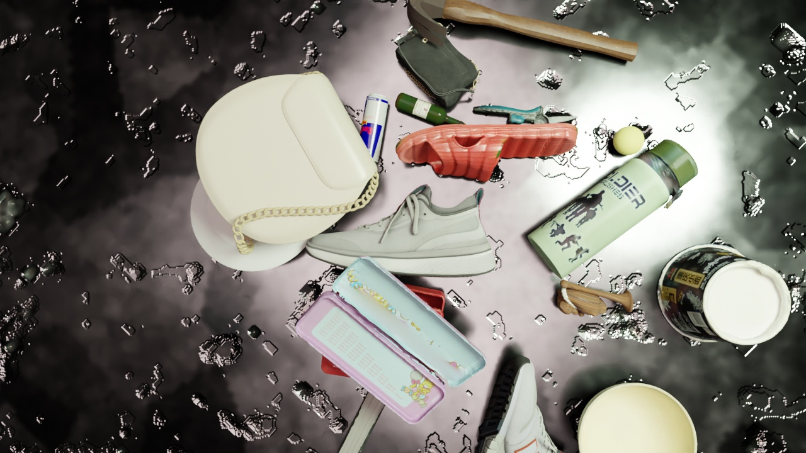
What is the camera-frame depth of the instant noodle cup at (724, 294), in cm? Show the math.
Edge pixels: (657, 296), (790, 296)
True span across the line of sight: about 17.5 cm
Span in pixels = 790 - 657 = 133 px
Focal length: about 580 px
Depth = focal length * true span / span in pixels = 580 * 17.5 / 133 = 76.3 cm
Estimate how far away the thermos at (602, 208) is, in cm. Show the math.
Edge pixels: (540, 257), (689, 155)
True span across the line of sight: about 24.5 cm
Span in pixels = sqrt((689 - 540)^2 + (257 - 155)^2) = 181 px
Depth = focal length * true span / span in pixels = 580 * 24.5 / 181 = 78.5 cm
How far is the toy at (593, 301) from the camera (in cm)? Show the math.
Edge pixels: (557, 295), (633, 308)
True span across the line of sight: about 10.7 cm
Span in pixels = sqrt((633 - 557)^2 + (308 - 295)^2) = 77 px
Depth = focal length * true span / span in pixels = 580 * 10.7 / 77 = 80.6 cm
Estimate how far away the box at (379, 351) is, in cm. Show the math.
Edge pixels: (335, 279), (460, 384)
True span across the line of sight: about 20.8 cm
Span in pixels = sqrt((460 - 335)^2 + (384 - 279)^2) = 163 px
Depth = focal length * true span / span in pixels = 580 * 20.8 / 163 = 74.0 cm
